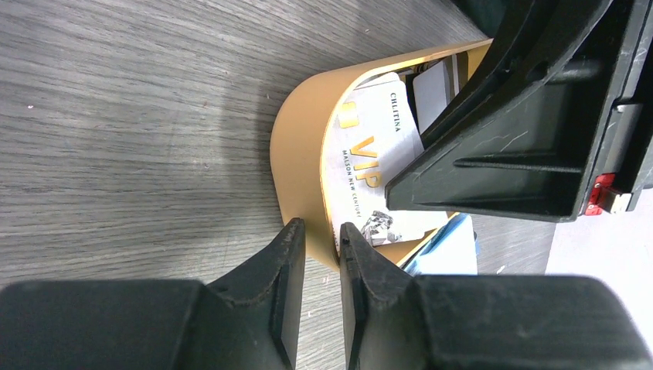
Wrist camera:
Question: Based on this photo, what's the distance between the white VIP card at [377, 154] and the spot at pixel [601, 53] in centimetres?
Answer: About 9.3 cm

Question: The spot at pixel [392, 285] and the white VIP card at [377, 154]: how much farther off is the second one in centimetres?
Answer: About 8.8 cm

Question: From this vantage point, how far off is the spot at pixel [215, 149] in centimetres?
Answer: About 14.1 cm

